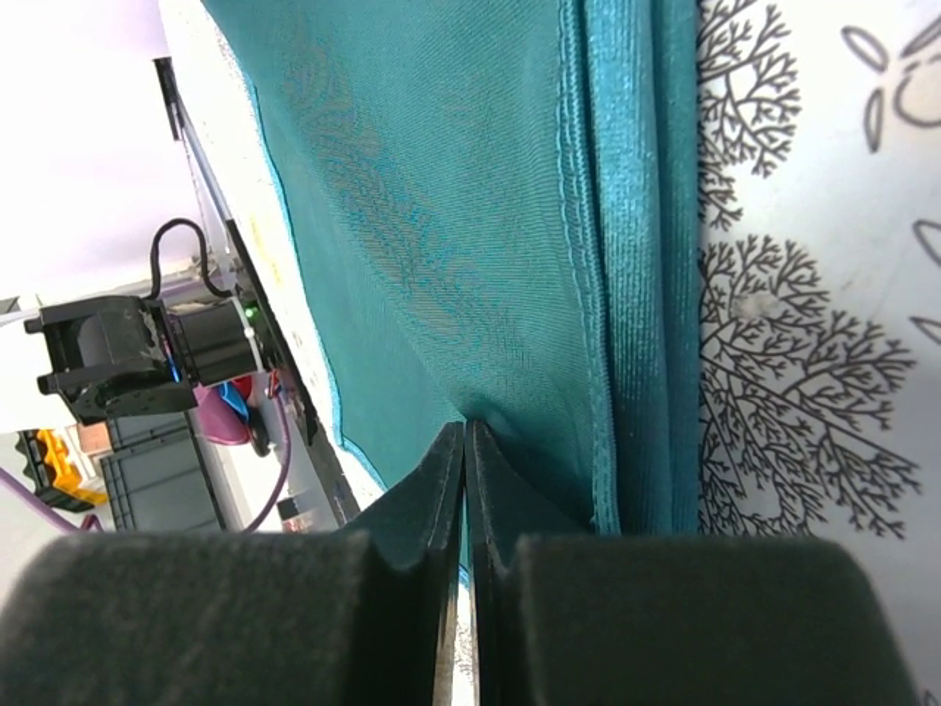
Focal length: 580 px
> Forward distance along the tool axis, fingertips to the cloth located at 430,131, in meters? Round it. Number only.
0.03
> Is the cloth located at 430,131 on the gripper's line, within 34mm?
no
